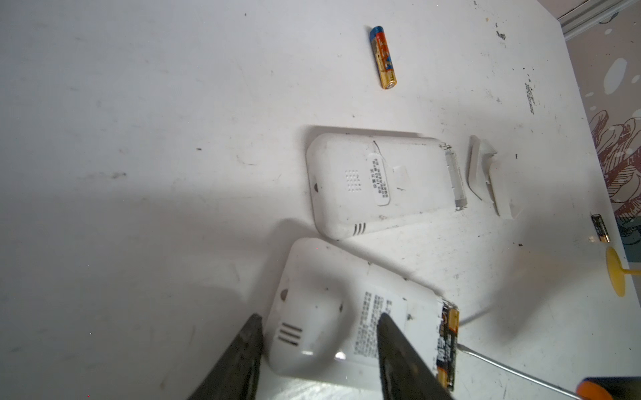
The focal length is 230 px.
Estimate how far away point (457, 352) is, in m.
0.16
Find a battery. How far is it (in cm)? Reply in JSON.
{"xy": [377, 35], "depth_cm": 16.4}
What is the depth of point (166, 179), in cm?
9.3
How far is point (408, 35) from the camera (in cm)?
19.8
